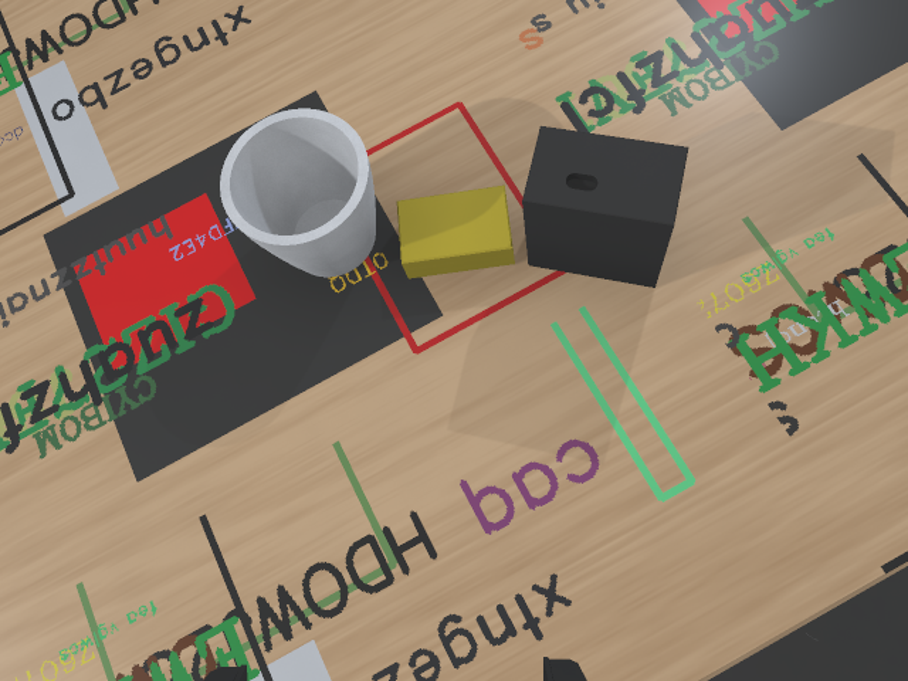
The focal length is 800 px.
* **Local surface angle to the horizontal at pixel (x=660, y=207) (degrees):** 0°
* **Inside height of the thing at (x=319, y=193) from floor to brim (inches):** 2.4 in
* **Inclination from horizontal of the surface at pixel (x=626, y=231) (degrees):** 90°
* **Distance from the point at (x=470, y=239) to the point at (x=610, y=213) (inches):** 3.2 in
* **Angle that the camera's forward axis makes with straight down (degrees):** 19°
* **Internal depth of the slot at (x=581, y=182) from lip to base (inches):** 0.2 in
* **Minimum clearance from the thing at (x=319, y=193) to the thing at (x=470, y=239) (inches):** 0.4 in
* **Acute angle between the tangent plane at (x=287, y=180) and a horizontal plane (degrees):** 79°
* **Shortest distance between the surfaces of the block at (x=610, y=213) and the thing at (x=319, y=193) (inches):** 2.7 in
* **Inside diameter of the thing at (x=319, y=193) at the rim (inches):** 2.3 in
